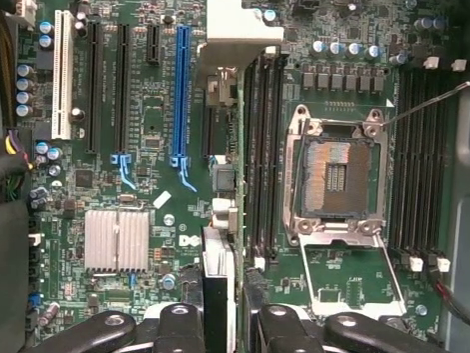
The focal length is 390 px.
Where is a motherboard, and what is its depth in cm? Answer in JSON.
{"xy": [150, 156], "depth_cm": 28.1}
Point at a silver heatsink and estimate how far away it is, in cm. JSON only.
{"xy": [116, 234], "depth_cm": 27.4}
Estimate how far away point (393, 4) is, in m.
0.285
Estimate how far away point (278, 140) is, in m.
0.282
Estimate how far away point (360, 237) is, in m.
0.283
